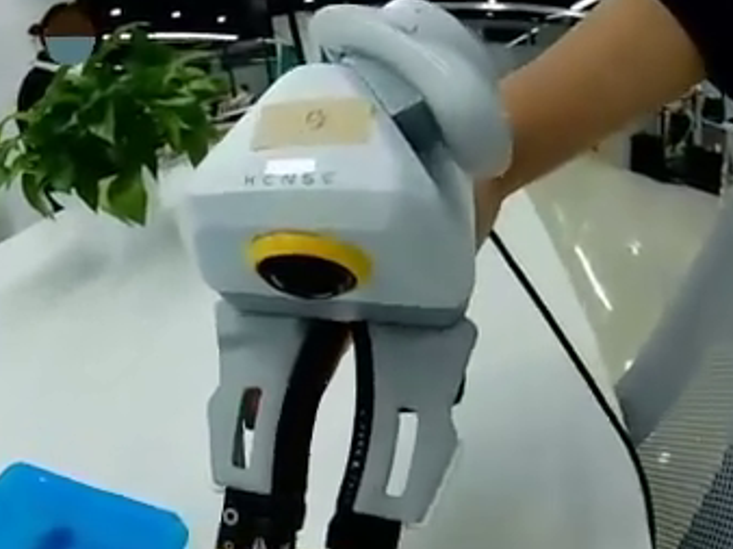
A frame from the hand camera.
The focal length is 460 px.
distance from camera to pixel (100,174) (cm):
51.7
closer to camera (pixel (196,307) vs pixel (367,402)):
pixel (367,402)
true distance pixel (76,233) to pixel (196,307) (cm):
57.8
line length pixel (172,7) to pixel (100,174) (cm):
502.1
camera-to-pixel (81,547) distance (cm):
18.0
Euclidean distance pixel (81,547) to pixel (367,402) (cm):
19.2
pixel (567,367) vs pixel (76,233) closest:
pixel (567,367)
